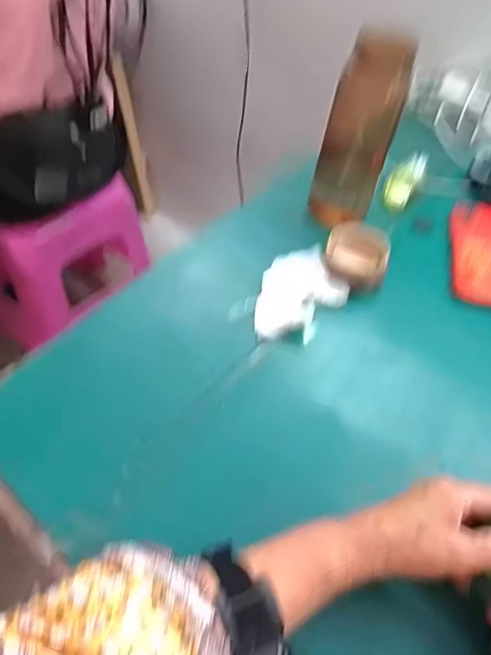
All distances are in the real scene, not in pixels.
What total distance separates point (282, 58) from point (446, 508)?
96.6 cm

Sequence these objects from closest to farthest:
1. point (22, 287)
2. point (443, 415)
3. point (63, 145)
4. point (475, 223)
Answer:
point (443, 415) → point (475, 223) → point (63, 145) → point (22, 287)

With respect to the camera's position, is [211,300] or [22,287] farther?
[22,287]

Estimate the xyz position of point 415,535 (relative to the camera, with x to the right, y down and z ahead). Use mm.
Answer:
(108, 132, 279)

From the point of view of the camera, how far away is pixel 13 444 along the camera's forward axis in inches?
14.15

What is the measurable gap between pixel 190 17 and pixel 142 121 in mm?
350

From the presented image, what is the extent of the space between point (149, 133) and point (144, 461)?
119.7 cm

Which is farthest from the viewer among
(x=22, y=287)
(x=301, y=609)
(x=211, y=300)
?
(x=22, y=287)

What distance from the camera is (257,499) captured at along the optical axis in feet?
1.14

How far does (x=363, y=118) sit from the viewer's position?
1.648 ft

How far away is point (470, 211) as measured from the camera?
0.59m

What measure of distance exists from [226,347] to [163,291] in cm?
8.5

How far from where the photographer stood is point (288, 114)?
3.389ft

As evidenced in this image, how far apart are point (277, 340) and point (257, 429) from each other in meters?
0.10

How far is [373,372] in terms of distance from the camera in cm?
44.9

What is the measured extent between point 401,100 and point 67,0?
0.53 m

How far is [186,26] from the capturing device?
1057mm

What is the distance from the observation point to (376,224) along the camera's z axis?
0.59 meters

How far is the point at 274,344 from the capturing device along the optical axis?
0.46m

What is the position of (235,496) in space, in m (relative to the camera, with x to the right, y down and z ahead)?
(-0.008, 0.135, 0.350)

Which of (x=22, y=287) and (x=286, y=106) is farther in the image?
(x=286, y=106)

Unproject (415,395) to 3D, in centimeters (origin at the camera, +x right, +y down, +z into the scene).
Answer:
(16.1, 6.5, 43.0)

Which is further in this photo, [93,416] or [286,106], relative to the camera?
[286,106]
